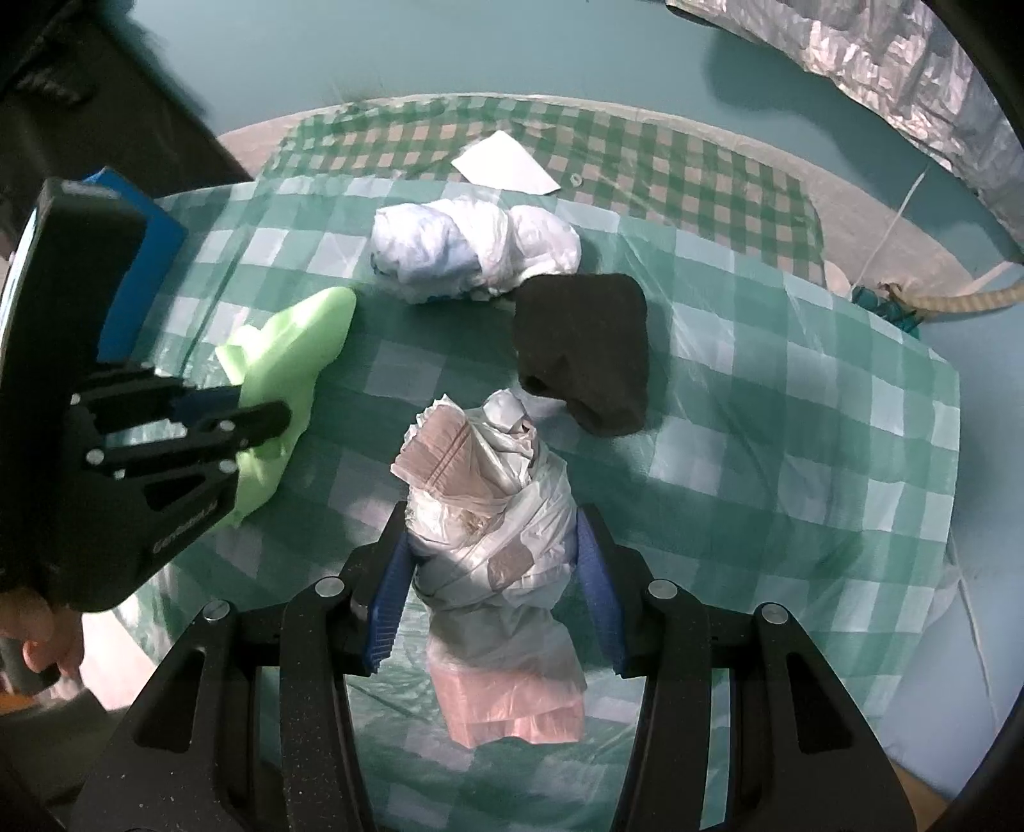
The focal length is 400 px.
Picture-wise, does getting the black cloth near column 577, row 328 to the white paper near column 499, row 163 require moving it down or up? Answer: Up
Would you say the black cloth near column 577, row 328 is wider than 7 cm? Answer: No
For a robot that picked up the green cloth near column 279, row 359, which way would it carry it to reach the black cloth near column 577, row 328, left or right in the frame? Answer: Right
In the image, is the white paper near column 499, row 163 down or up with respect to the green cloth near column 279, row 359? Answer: Up
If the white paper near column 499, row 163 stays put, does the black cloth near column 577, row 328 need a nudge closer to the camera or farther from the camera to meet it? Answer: Farther
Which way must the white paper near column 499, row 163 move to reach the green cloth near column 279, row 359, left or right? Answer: Left
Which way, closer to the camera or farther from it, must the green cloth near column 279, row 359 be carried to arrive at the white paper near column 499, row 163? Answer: Farther
